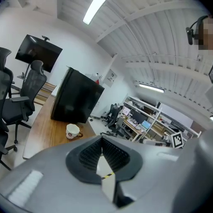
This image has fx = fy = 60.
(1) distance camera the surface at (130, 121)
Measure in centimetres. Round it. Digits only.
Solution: 250
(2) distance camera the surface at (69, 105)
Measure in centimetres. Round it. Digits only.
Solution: 50
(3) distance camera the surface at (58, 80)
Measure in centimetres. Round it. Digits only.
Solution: 153
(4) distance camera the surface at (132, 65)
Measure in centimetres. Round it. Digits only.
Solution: 222
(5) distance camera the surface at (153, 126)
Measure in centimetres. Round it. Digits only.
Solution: 238
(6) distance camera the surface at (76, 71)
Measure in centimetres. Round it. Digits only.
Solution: 41
